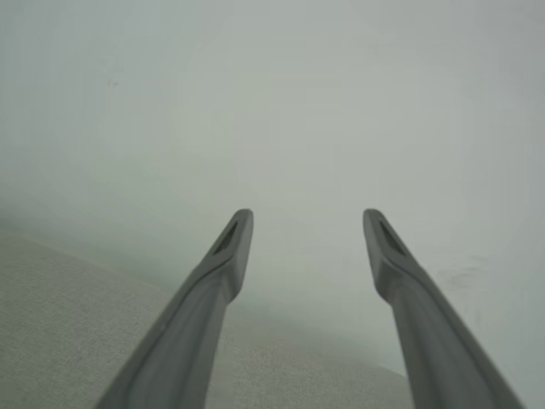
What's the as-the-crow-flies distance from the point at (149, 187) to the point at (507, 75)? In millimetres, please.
670 mm
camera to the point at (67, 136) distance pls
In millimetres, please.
597 mm
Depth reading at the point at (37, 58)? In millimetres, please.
569 mm
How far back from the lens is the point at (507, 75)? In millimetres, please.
394 mm
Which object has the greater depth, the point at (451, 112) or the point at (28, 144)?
the point at (28, 144)
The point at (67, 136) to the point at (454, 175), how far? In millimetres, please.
747 mm
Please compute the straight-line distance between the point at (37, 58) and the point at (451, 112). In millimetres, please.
778 mm
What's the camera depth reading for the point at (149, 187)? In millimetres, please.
582 mm
